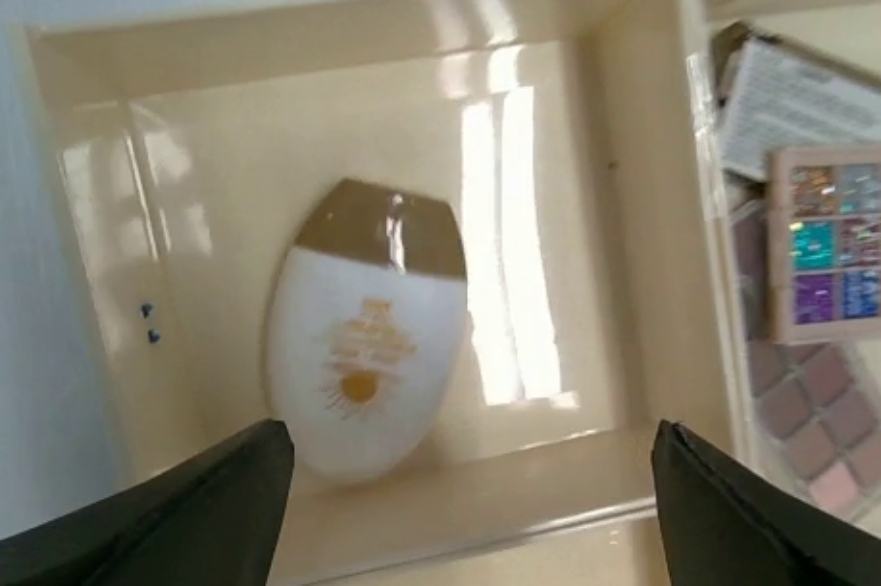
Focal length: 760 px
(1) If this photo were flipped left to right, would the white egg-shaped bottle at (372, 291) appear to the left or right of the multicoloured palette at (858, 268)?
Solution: right
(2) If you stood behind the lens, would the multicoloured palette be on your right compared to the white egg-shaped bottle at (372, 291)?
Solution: yes
